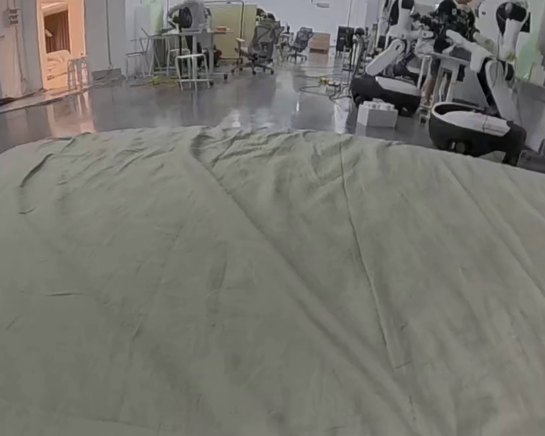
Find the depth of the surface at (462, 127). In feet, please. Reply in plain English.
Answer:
Somewhere near 8.1 feet.
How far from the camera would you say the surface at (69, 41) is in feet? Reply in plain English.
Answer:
Estimated at 19.8 feet.
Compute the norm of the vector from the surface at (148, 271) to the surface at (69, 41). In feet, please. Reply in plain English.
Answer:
My estimate is 24.8 feet.
